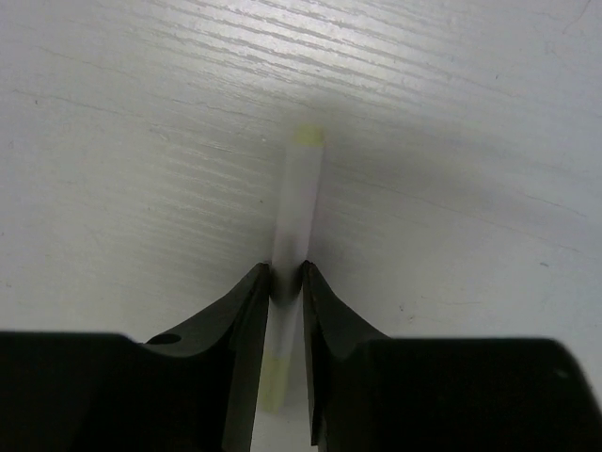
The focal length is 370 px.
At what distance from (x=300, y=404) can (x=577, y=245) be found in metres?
0.137

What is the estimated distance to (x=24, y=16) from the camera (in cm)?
12.3

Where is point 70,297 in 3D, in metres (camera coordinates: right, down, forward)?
(-0.100, 0.028, 0.158)

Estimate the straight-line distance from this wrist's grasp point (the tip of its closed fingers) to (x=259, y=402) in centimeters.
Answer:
7.0

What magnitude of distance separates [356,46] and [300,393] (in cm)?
14.7

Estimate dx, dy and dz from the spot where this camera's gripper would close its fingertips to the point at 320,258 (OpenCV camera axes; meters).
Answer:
(0.014, -0.006, -0.001)

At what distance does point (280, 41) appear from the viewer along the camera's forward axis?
0.407ft

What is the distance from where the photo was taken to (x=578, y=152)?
13.3 cm

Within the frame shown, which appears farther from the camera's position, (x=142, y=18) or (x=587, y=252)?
(x=587, y=252)

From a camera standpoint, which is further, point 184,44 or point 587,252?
point 587,252

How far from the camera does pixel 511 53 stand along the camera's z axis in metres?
0.123

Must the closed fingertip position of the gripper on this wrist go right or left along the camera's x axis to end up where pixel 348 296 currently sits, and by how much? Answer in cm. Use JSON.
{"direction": "right", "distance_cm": 2.6}

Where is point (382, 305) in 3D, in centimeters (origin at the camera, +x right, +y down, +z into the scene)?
(3.4, 3.1, 15.5)

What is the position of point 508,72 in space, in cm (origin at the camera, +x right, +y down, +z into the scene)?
(7.1, -5.5, 12.5)

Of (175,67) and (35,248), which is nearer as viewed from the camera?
(175,67)

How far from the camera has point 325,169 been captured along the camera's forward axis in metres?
0.137

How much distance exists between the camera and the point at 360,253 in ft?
0.485

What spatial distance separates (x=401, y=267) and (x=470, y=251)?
0.092 ft

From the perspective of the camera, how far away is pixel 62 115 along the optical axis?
0.133 meters

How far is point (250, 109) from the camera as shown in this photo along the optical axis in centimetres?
13.1

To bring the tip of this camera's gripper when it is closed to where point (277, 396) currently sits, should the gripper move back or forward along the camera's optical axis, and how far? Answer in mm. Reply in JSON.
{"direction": "forward", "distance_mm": 20}

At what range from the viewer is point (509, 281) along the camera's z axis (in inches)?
5.91

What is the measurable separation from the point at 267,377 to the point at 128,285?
73mm

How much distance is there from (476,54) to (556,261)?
0.286ft

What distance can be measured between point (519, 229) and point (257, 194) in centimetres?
10.3
